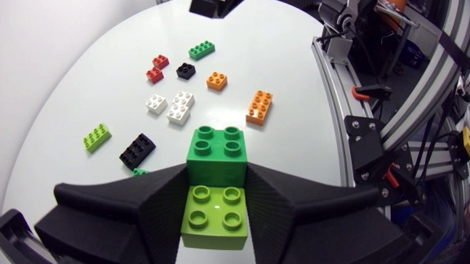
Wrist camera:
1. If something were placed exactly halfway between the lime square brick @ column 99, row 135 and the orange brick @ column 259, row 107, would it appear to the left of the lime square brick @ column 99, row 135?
No.
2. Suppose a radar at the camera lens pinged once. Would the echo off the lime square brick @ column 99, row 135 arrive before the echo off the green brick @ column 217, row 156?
No.
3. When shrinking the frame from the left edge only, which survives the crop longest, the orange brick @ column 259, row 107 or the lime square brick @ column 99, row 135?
The orange brick.
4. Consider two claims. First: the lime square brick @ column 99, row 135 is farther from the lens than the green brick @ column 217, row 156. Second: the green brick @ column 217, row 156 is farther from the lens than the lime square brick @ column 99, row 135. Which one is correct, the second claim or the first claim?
The first claim.
